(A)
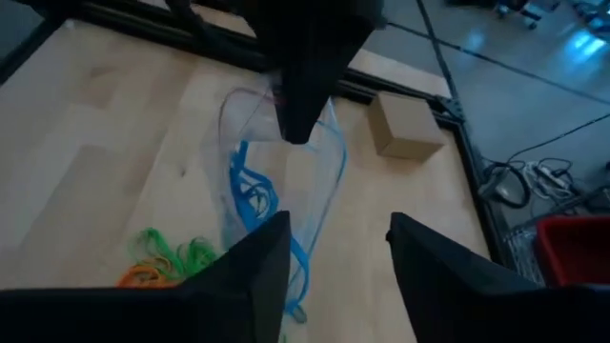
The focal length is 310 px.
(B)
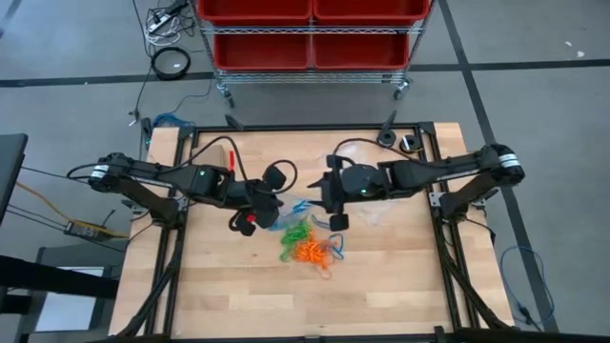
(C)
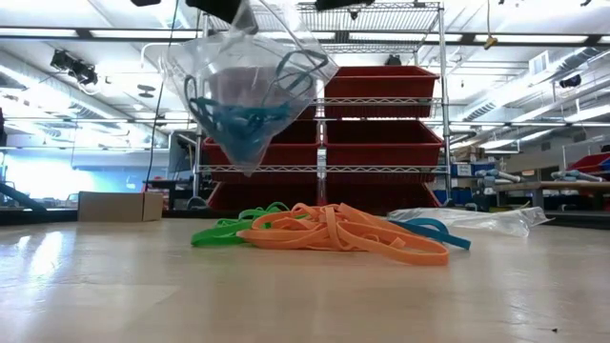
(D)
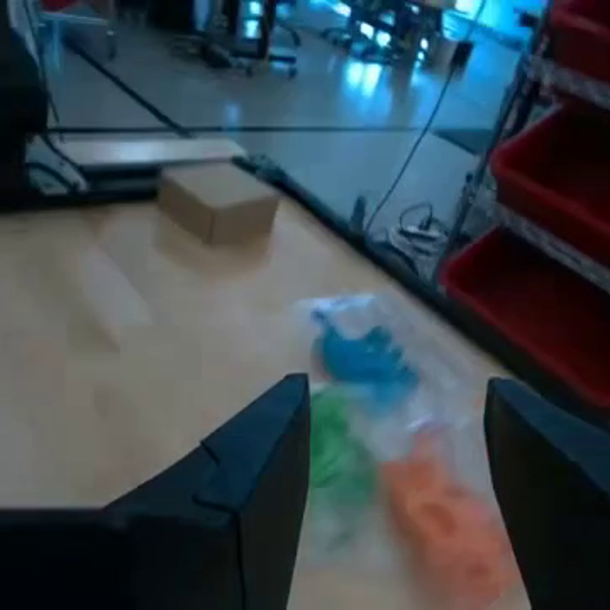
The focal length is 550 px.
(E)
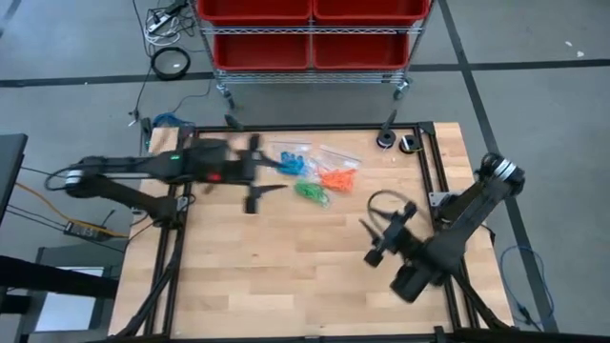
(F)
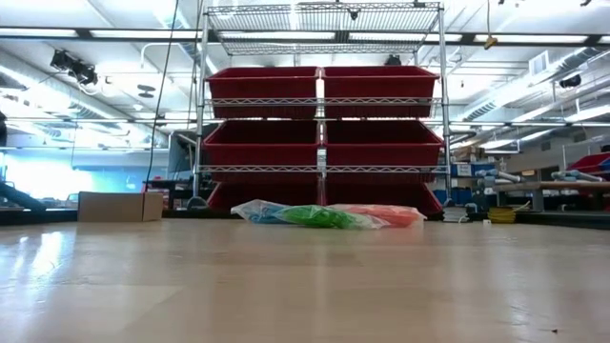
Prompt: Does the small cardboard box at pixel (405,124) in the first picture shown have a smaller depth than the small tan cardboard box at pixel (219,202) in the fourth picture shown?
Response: yes

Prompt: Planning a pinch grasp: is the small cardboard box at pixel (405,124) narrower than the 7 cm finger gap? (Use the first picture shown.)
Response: no

